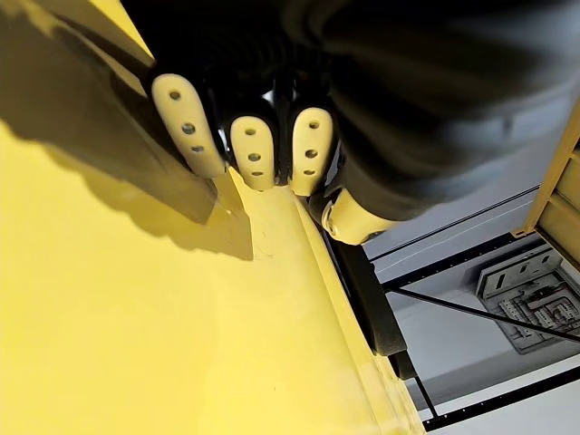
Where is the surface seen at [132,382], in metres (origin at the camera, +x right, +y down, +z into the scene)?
(-0.033, 0.032, 0.054)

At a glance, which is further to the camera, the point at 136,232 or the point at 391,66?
the point at 136,232

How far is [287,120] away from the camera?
8.9 centimetres

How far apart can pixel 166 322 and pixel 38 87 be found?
6.2 centimetres

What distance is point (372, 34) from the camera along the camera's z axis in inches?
1.87

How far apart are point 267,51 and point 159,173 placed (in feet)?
0.167

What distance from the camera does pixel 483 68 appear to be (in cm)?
4.4

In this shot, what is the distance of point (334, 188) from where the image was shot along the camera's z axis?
100 millimetres

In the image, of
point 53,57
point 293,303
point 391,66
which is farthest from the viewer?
point 293,303

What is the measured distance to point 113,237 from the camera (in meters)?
0.064

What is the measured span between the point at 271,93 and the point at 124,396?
0.085 m

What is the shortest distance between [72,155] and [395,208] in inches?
3.17

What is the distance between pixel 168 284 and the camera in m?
0.074

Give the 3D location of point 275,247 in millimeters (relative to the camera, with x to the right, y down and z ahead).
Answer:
(-14, 15, 173)

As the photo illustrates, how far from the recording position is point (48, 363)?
0.043 metres

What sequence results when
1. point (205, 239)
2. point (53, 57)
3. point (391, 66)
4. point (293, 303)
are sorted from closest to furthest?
1. point (391, 66)
2. point (53, 57)
3. point (205, 239)
4. point (293, 303)

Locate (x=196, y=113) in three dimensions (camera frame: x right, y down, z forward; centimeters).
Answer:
(-3.2, -3.4, 8.6)

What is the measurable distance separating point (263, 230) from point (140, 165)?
8.8 centimetres

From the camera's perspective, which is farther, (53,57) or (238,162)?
(238,162)

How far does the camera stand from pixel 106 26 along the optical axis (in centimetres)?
9.6

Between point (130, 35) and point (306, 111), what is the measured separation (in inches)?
3.37

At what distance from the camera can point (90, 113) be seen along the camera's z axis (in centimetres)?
7.4

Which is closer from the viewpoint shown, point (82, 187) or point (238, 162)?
point (82, 187)
